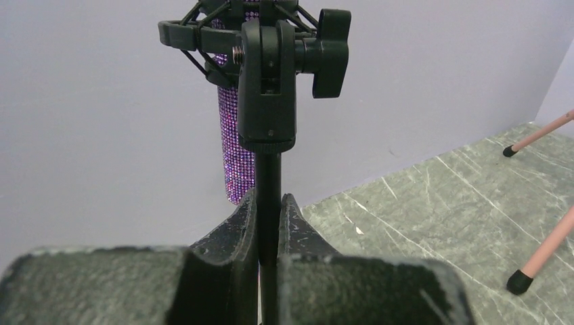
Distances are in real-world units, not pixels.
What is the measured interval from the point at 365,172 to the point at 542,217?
0.926ft

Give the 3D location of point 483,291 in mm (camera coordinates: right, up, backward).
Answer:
(246, -158, -360)

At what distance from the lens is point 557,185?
524 millimetres

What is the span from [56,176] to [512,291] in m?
0.551

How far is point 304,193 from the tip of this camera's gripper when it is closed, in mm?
350

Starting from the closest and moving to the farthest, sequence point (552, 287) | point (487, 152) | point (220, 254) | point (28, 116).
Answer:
point (220, 254) < point (28, 116) < point (552, 287) < point (487, 152)

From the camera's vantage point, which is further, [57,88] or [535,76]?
[535,76]

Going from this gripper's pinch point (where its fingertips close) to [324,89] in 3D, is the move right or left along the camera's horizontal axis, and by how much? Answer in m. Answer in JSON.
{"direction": "right", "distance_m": 0.021}

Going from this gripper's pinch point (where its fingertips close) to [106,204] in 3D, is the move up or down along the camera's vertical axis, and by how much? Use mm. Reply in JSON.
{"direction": "down", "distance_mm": 32}

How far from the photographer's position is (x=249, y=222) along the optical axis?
0.330 ft

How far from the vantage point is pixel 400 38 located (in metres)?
0.437

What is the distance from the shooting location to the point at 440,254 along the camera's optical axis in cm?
40.8

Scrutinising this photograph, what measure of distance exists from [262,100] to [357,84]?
1.230 ft

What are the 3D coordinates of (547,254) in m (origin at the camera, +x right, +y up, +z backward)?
(0.307, -0.106, -0.339)

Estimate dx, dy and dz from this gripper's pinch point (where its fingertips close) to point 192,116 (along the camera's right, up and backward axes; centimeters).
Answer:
(-10.8, 7.5, -20.5)

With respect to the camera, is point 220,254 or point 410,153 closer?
point 220,254

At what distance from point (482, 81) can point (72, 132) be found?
0.686 m

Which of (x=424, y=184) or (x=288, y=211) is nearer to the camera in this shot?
(x=288, y=211)

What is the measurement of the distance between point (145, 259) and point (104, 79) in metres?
0.328

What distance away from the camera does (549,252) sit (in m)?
0.339

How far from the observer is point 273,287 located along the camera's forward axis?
11.9 centimetres

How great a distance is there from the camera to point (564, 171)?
21.90 inches

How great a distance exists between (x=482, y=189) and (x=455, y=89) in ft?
0.632

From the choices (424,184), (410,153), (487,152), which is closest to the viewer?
(424,184)

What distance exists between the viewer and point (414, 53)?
463 millimetres

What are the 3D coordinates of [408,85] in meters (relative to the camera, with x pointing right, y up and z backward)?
(0.206, 0.132, -0.490)

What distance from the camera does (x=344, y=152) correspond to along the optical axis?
0.495 meters
